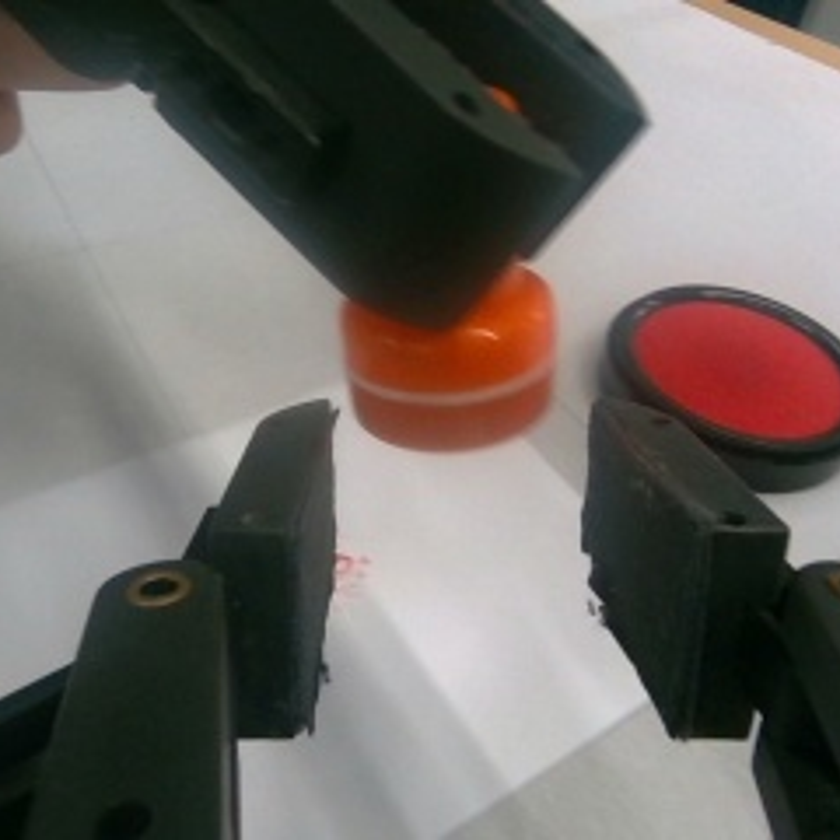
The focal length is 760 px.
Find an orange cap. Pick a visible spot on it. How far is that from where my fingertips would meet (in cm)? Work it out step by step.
Where the fingertips would meet: at (454, 463), depth ≈ 11.2 cm
Orange cap: at (449, 386), depth ≈ 8.4 cm
Forward = object depth - fingertip depth = 8.4 - 11.2 = -2.8 cm
Right of the fingertips ≈ -0.3 cm
Down from the fingertips ≈ -1.0 cm
Straight-line distance = √(forward² + right² + down²) = √((-2.8)² + (-0.3)² + (-1.0)²) = 3.0 cm
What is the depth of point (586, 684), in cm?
14.7
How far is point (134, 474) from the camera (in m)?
0.176
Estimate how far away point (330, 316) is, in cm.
22.2
